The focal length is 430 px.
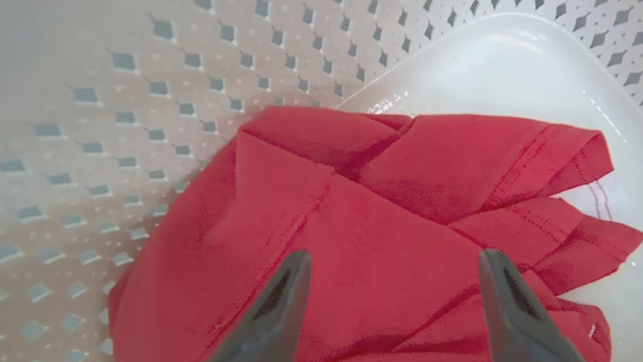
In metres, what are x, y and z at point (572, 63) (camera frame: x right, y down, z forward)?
(0.125, -0.060, 0.201)

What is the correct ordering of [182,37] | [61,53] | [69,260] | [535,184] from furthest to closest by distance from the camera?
[535,184], [69,260], [182,37], [61,53]

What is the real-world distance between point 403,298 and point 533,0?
151mm

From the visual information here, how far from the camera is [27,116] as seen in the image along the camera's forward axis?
11.3cm

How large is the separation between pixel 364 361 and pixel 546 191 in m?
0.110

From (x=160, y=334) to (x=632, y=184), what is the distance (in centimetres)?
22.4

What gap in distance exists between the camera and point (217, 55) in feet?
0.472

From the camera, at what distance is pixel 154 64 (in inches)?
5.13

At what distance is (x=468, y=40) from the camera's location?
0.703 feet

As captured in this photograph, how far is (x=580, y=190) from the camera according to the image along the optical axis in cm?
18.6

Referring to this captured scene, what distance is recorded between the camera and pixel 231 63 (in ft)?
0.497

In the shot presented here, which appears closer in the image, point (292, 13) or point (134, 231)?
point (292, 13)

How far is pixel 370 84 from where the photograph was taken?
215mm

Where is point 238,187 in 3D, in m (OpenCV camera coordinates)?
(-0.031, 0.003, 0.168)

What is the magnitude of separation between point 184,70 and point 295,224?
2.43 inches

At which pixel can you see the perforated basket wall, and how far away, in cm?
[53,134], 12.2 cm

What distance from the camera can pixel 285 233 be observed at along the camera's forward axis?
0.160 meters

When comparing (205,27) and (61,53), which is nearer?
(61,53)
